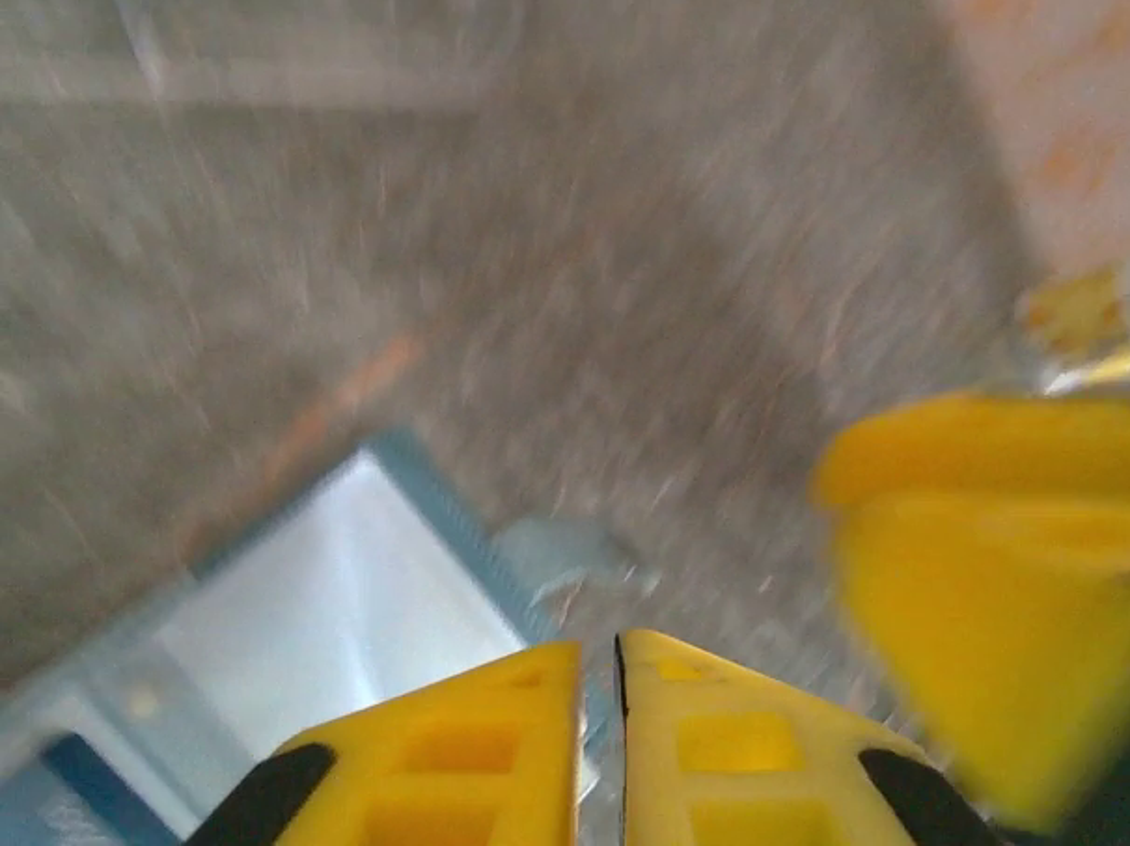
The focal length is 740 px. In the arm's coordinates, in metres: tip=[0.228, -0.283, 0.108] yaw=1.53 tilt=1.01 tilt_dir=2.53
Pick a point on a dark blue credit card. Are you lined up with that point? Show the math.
Dark blue credit card: pixel (64, 798)
Spot straight below the gripper: (329, 668)
Error right in the picture ≈ -0.044 m
Error up in the picture ≈ -0.022 m
Picture right, in the arm's axes = (cos(yaw), sin(yaw)) = (cos(1.53), sin(1.53)) = (0.041, 0.999)
Picture up, in the arm's axes = (-sin(yaw), cos(yaw)) = (-0.999, 0.041)
Move = error right × picture right + error up × picture up = -0.044 × (0.041, 0.999) + (-0.022) × (-0.999, 0.041) = (0.020, -0.045) m
Target = tip + move = (0.228, -0.283) + (0.020, -0.045) = (0.248, -0.328) m
Distance to move = √(0.020² + (-0.045)²) = 0.049 m
Lined up (within 0.02 m)? 0.049 ≥ 0.02, so no
